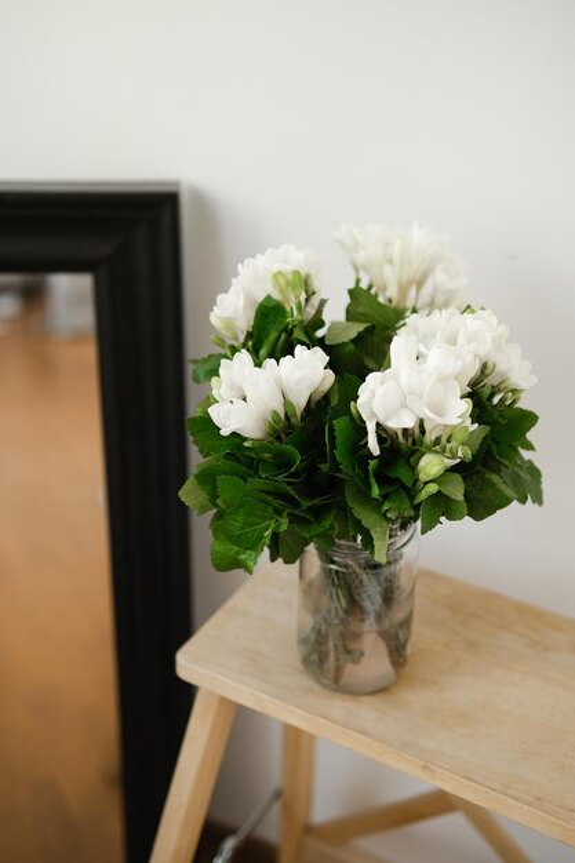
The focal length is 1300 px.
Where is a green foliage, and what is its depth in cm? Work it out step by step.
Location: (337, 450)
Edges: (196, 444), (532, 447)
Span in pixels = sqrt((532 - 196)^2 + (447 - 444)^2) = 336 px
Actual span: about 25.3 cm
Distance from the camera = focal length * actual span / span in pixels = 1300 * 25.3 / 336 = 97.9 cm
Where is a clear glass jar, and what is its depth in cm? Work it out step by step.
Location: (357, 612)
Edges: (338, 689), (393, 527)
Span in pixels = sqrt((393 - 338)^2 + (689 - 527)^2) = 171 px
Actual span: about 14.2 cm
Distance from the camera = focal length * actual span / span in pixels = 1300 * 14.2 / 171 = 108.0 cm
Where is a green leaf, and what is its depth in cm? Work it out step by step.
Location: (370, 519)
Edges: (350, 481), (386, 559)
Span in pixels = sqrt((386 - 350)^2 + (559 - 481)^2) = 86 px
Actual span: about 6.2 cm
Distance from the camera = focal length * actual span / span in pixels = 1300 * 6.2 / 86 = 93.7 cm
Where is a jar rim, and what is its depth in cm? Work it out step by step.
Location: (393, 541)
Edges: (320, 552), (418, 527)
Span in pixels = sqrt((418 - 320)^2 + (552 - 527)^2) = 101 px
Actual span: about 8.1 cm
Distance from the camera = focal length * actual span / span in pixels = 1300 * 8.1 / 101 = 104.3 cm
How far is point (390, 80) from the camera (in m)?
1.196
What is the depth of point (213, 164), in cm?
129.4
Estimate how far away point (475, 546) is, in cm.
134.0
